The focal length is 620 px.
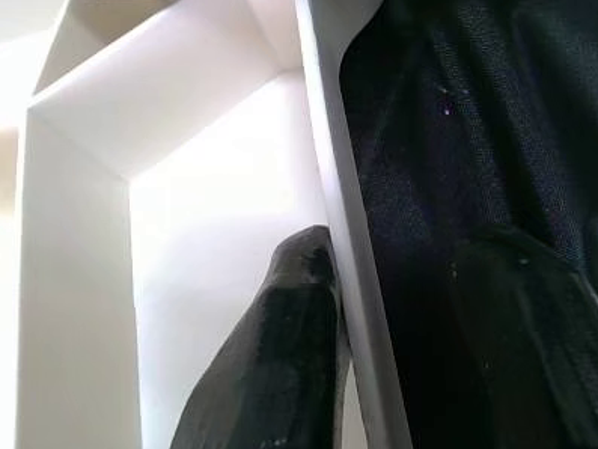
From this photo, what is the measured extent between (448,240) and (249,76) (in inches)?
2.47

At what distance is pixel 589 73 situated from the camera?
0.124 meters

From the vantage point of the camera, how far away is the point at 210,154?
0.157 metres

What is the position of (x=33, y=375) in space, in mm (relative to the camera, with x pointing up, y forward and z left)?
(-27, 114, 47)

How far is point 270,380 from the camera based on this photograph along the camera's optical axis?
0.065m

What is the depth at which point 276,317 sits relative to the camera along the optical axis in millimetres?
73

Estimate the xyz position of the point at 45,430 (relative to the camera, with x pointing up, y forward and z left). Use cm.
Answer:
(-3.6, 11.2, 4.4)

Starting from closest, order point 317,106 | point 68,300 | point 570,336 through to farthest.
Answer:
point 570,336, point 317,106, point 68,300

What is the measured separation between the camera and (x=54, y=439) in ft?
0.371

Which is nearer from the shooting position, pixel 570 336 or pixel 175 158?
pixel 570 336

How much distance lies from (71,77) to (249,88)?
0.040 m

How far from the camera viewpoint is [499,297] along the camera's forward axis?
0.075 metres

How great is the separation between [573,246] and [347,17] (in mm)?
64

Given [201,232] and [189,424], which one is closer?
[189,424]

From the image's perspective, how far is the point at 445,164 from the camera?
0.406ft

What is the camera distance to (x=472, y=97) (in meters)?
0.125

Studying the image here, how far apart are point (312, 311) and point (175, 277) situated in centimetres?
8.0

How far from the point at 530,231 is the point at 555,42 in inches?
1.63

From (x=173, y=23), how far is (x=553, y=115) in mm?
81

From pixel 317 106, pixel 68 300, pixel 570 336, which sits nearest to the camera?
pixel 570 336

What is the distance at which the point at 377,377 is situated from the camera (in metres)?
0.083

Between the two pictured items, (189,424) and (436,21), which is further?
(436,21)

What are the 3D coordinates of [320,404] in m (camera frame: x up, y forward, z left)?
(-0.019, 0.065, -0.002)
